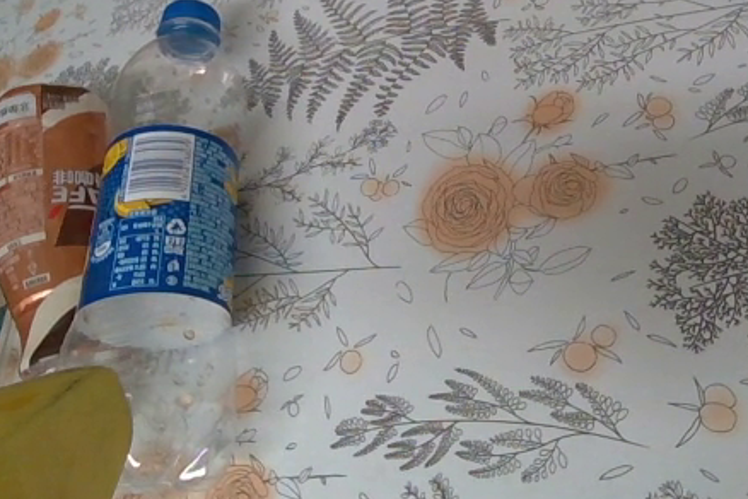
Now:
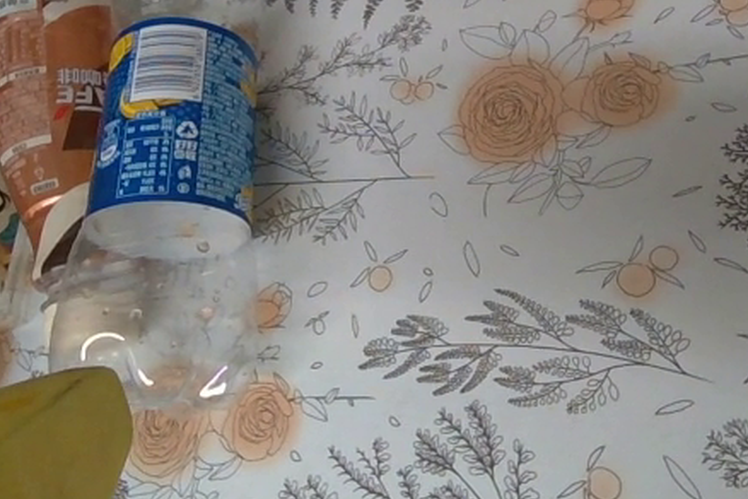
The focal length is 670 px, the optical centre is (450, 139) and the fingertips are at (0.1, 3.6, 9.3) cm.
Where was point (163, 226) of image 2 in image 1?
[151, 316]
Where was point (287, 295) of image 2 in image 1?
[264, 380]
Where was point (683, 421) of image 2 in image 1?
[624, 484]
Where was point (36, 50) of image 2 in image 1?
[34, 154]
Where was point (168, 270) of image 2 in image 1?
[149, 359]
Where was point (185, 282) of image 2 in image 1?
[165, 371]
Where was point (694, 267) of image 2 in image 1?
[630, 343]
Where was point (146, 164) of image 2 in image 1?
[137, 259]
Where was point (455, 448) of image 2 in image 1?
out of view
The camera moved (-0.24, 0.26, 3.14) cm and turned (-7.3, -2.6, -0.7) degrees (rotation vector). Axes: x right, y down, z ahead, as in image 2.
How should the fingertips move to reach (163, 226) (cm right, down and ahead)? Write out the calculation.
Match in image 1: (151, 316)
Lens distortion: small
With the camera's turn undone = (151, 316) rotated by (7.3, 2.6, 0.7) degrees = (192, 221)
Disparity in x = 192 − 163 = 29 px
Pixels from centre = 192 − 450 = -258 px
Depth = (focal length × move right − pixels from centre × move ahead) / disparity = (670 × (-0.24) − (-258) × 3.14) / 29 = (-160.8 − (-810.12)) / 29 = 649.32 / 29 = 22.4 cm
Right of the camera = (x − centre x) × depth / focal length = (163 − 450) × 22.4 / 670 = -9.6 cm
Down from the camera = (y − centre y) × depth / focal length = (226 − 139) × 22.4 / 670 = 2.9 cm
Offset = (right, down, depth) − fingertips = (-9.6, 2.9, 22.4) − (0.1, 3.6, 9.3) = (-9.7, -0.7, 13.1) cm
Between the fingers? no
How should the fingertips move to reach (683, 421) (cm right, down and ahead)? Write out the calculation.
Match in image 1: (624, 484)
Lens distortion: small
With the camera's turn undone = (624, 484) rotated by (7.3, 2.6, 0.7) degrees = (643, 388)
Disparity in x = 643 − 683 = -40 px
Pixels from centre = 643 − 450 = 193 px
Depth = (focal length × move right − pixels from centre × move ahead) / disparity = (670 × (-0.24) − 193 × 3.14) / (-40) = (-160.8 − 606.02) / (-40) = -766.82 / (-40) = 19.2 cm
Right of the camera ≈ 6.8 cm
Down from the camera ≈ 8.2 cm
Offset = (right, down, depth) − fingertips = (6.8, 8.2, 19.2) − (0.1, 3.6, 9.3) = (6.7, 4.6, 9.9) cm
Between the fingers? no
